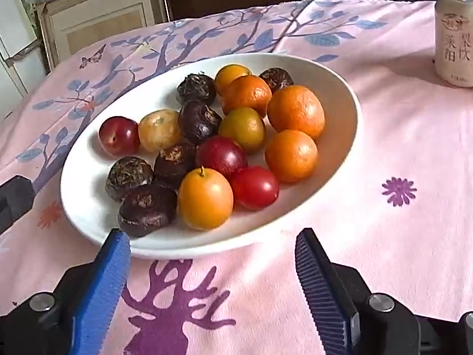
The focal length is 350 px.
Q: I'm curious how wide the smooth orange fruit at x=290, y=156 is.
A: 3.5 centimetres.
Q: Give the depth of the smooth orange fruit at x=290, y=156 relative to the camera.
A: 22.5 centimetres.
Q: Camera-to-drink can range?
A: 22.9 centimetres.
